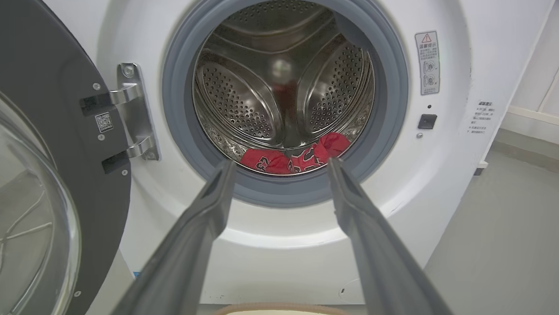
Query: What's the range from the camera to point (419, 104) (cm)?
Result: ~32 centimetres.
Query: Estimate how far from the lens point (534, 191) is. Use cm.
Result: ~96 centimetres.
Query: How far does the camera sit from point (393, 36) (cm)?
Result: ~28 centimetres.
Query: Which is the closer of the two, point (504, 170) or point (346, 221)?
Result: Point (346, 221).
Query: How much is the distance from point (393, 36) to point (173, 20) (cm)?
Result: ~27 centimetres.
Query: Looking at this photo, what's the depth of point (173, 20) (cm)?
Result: ~28 centimetres.
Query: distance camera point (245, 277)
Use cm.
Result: ~49 centimetres.
